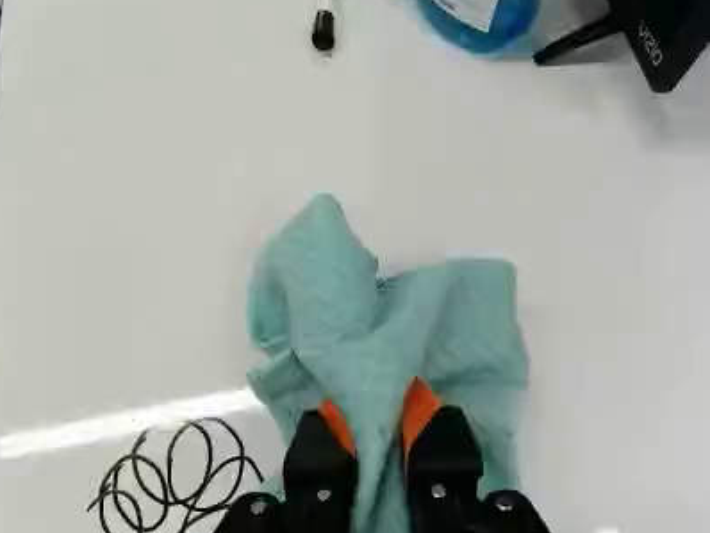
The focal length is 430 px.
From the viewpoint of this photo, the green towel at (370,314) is 168 mm away.
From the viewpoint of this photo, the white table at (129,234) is 301 mm away.
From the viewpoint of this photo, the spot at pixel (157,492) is 228 mm away.
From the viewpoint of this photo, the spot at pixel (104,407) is 251 mm away.
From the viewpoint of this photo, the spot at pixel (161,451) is 238 mm away.
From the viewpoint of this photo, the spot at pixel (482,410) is 171 mm away.
